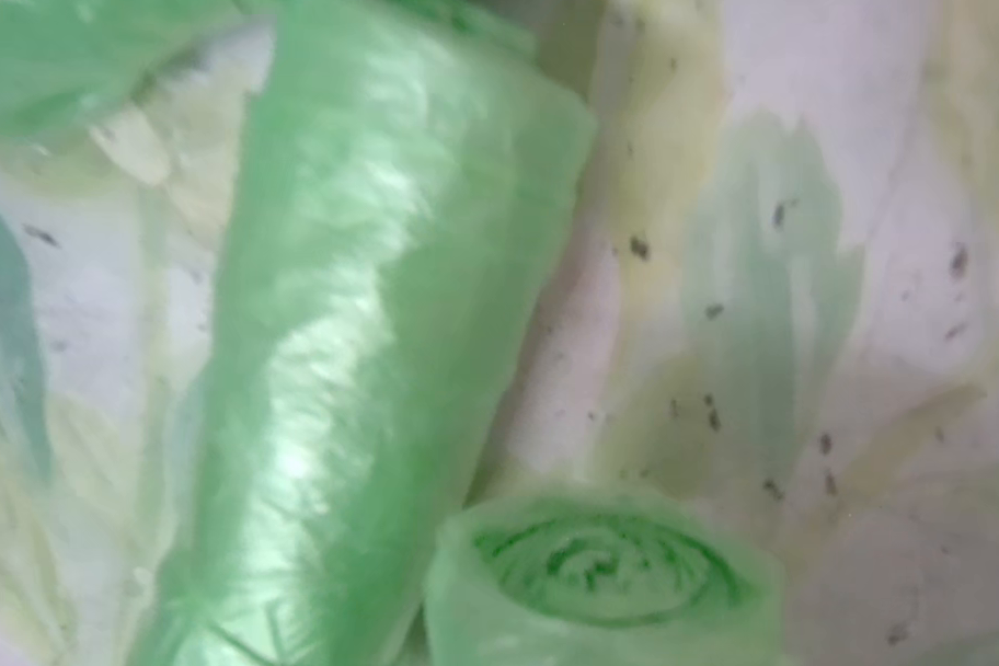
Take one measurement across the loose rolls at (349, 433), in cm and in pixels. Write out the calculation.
Physical size ~ 3.3 cm
Opposite edges: (205, 392), (476, 470)
Size in pixels = sqrt((476 - 205)**2 + (470 - 392)**2) = 282 px
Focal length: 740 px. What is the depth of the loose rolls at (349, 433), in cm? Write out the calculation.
Distance from the camera = focal length * physical size / size in pixels = 740 * 3.3 / 282 = 8.7 cm
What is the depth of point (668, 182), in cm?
9.9
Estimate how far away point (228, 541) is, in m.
0.088
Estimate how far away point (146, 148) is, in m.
0.116
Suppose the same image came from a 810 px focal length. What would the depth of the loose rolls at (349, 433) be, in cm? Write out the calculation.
Distance from the camera = focal length * physical size / size in pixels = 810 * 3.3 / 282 = 9.5 cm
